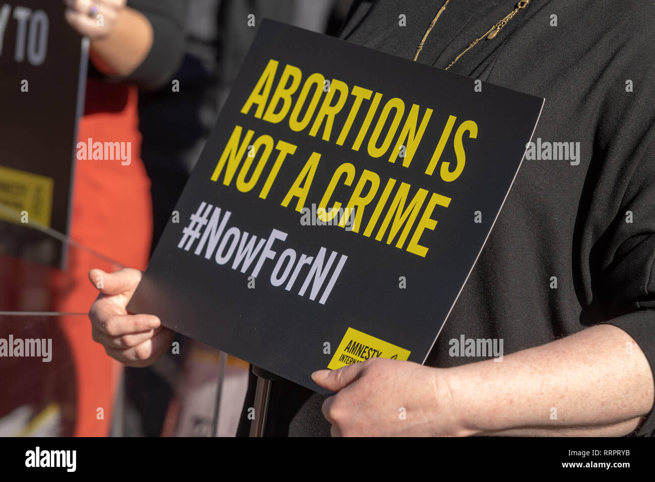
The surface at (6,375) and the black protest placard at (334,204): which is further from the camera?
The surface at (6,375).
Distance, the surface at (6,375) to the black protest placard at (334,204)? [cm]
62.3 cm.
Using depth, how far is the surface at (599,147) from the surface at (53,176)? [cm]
74.6 cm.
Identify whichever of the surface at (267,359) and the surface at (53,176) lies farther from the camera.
The surface at (53,176).
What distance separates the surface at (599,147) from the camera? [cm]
79.8 cm.
